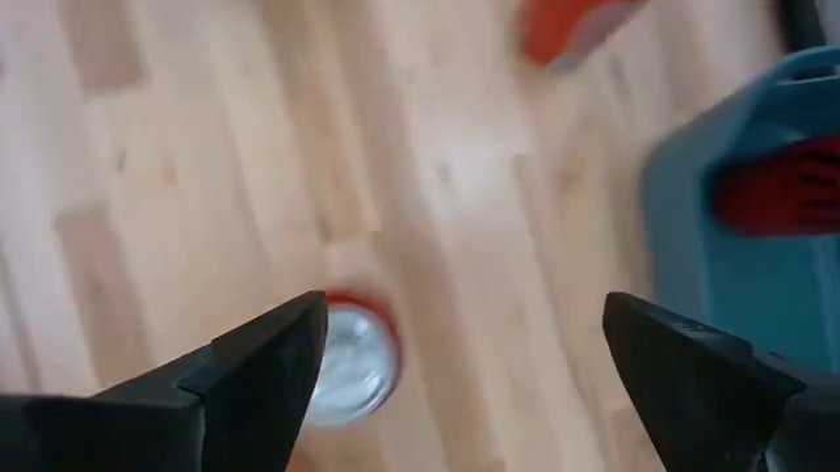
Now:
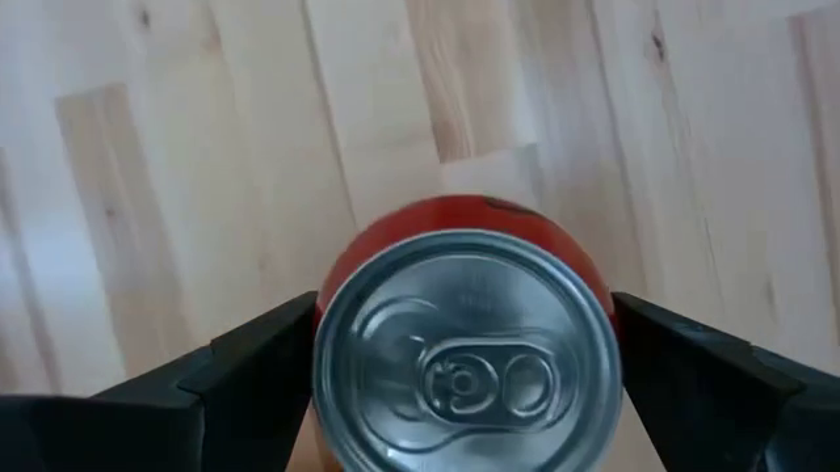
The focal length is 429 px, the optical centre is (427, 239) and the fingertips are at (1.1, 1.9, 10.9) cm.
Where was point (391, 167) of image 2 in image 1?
[291, 247]
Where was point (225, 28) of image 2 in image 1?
[180, 167]
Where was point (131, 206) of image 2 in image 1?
[111, 285]
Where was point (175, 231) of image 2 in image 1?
[144, 299]
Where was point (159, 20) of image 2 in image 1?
[131, 165]
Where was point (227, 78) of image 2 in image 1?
[181, 198]
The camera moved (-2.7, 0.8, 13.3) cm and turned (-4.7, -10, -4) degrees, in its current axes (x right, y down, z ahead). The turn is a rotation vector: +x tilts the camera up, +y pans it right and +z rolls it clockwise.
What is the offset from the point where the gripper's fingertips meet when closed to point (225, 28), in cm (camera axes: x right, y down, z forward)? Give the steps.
In image 1: (180, 167)
Lens distortion: small
With the camera's turn undone = (180, 167) rotated by (4.7, 10, 4) degrees = (274, 124)
Disparity in y = 124 - 28 = 96 px
Pixels from centre = 124 - 239 = -115 px
Depth = (focal length · move down - pixels from centre · move ahead) / disparity = (429 · 0.8 - (-115) · 13.3) / 96 = (343.2 - (-1529.5)) / 96 = 1872.7 / 96 = 19.5 cm
Right of the camera ≈ -9.3 cm
Down from the camera ≈ -9.7 cm
From the fingertips = (right, down, depth) - fingertips = (-9.3, -9.7, 19.5) - (1.1, 1.9, 10.9) = (-10.4, -11.6, 8.6) cm
Between the fingers? no
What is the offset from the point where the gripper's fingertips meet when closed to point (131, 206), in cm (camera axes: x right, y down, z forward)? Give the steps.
In image 1: (111, 285)
Lens distortion: small
With the camera's turn undone = (111, 285) rotated by (4.7, 10, 4) degrees = (214, 229)
Disparity in x = 214 - 131 = 83 px
Pixels from centre = 214 - 427 = -213 px
Depth = (focal length · move right - pixels from centre · move ahead) / disparity = (429 · (-2.7) - (-213) · 13.3) / 83 = (-1158.3 - (-2832.9)) / 83 = 1674.6 / 83 = 20.2 cm
Right of the camera = (x - centre x) · depth / focal length = (131 - 427) · 20.2 / 429 = -13.9 cm
Down from the camera = (y - centre y) · depth / focal length = (206 - 239) · 20.2 / 429 = -1.6 cm
From the fingertips = (right, down, depth) - fingertips = (-13.9, -1.6, 20.2) - (1.1, 1.9, 10.9) = (-15.0, -3.5, 9.3) cm
Between the fingers? no
